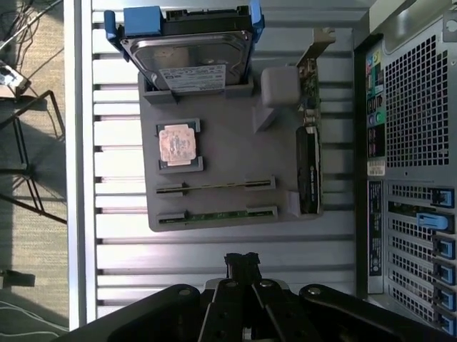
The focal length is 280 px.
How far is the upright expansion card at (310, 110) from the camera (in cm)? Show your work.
Actual size: about 18.4 cm
Endpoints: (302, 213), (317, 28)
Size in the image = sqrt((317 - 302)^2 + (213 - 28)^2) = 186 px
Depth = focal length * actual size / size in the image = 280 * 18.4 / 186 = 27.7 cm
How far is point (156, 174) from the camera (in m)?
0.352
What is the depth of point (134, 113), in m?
0.361
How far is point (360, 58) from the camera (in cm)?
34.5
